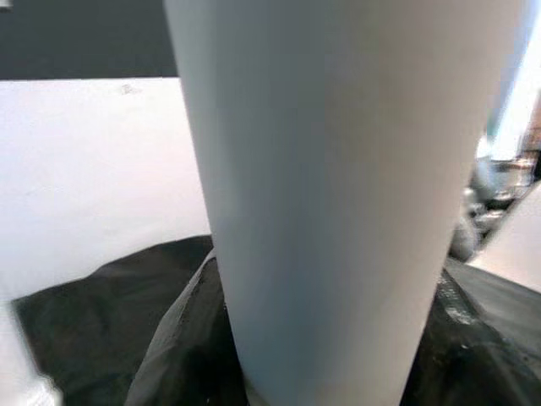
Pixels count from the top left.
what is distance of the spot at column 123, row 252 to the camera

0.562 metres

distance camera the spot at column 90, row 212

0.504 metres

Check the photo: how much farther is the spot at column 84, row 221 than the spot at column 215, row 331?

0.442 metres

